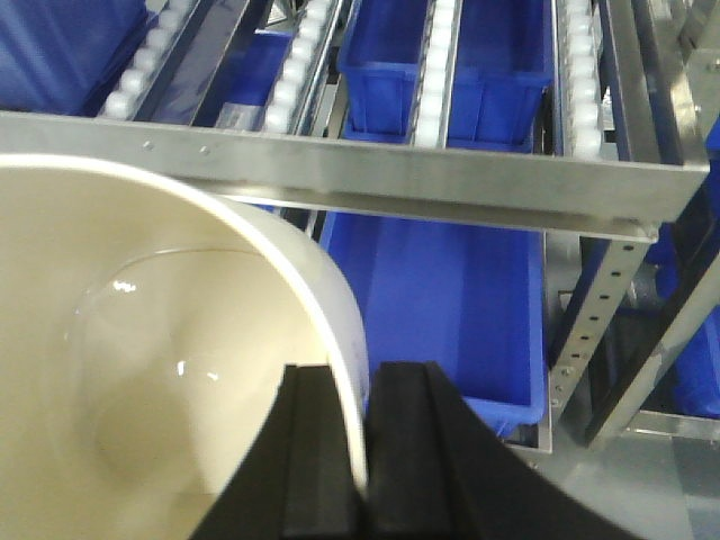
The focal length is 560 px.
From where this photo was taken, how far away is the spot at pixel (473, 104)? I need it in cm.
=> 92.2
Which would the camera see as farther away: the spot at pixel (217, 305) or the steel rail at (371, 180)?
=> steel rail at (371, 180)
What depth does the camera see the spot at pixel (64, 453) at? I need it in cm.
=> 15.3
